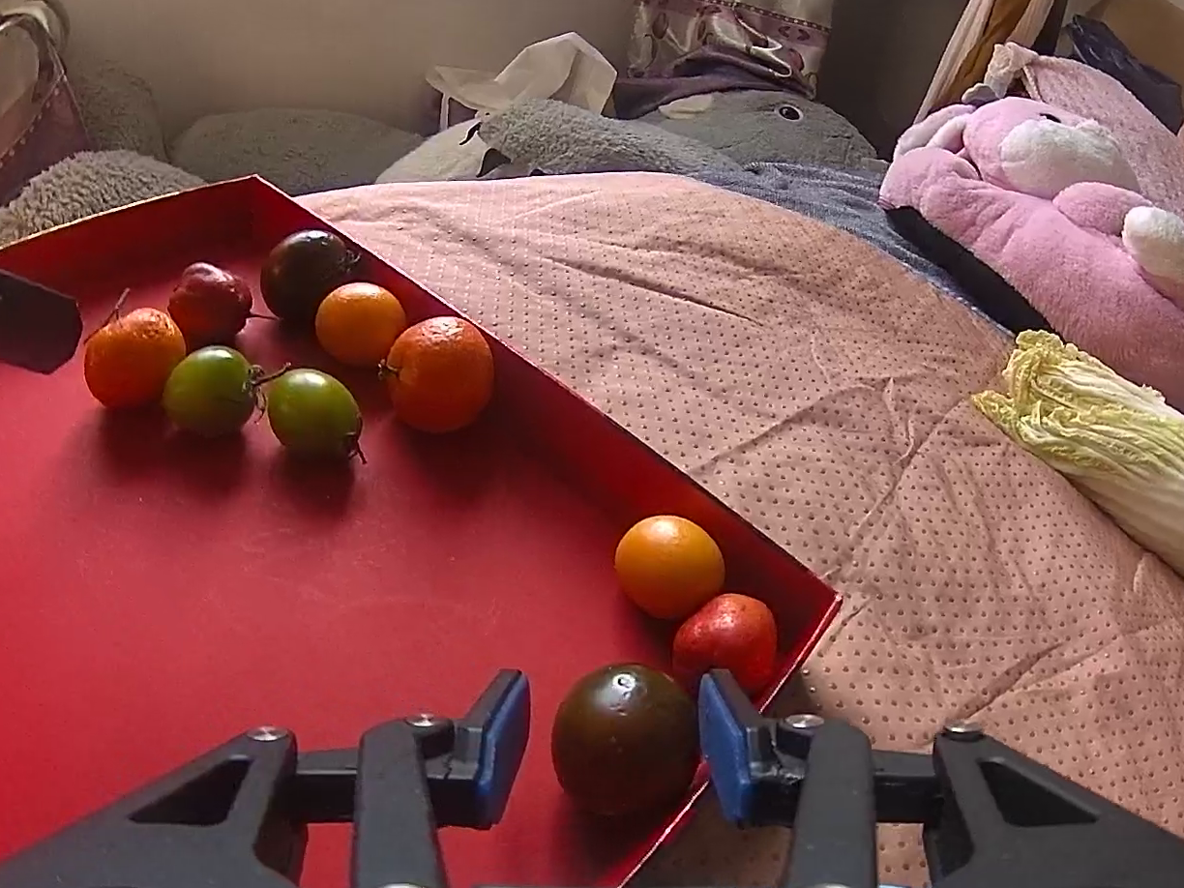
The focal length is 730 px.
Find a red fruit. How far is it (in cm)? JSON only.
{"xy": [725, 639], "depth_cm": 19.2}
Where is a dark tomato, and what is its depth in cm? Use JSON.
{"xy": [624, 741], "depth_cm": 13.5}
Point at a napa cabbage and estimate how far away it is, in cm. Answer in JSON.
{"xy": [1139, 465], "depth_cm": 30.8}
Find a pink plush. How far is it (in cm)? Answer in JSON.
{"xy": [1072, 194], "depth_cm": 42.6}
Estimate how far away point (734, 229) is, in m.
0.43
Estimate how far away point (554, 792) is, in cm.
17.3
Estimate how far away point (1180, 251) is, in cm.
34.2
